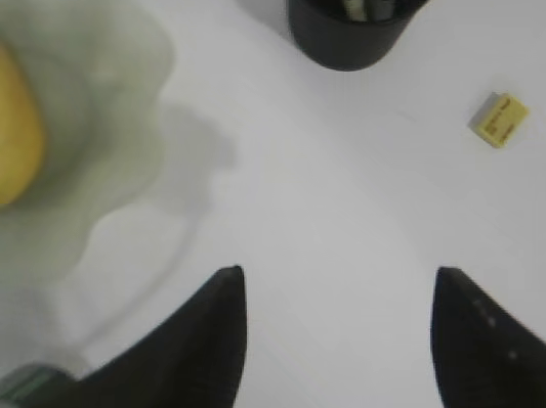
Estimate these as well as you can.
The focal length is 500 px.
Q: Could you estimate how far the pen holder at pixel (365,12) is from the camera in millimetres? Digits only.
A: 305
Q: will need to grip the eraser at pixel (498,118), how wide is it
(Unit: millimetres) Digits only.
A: 28
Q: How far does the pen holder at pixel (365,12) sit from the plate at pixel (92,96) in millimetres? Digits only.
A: 182
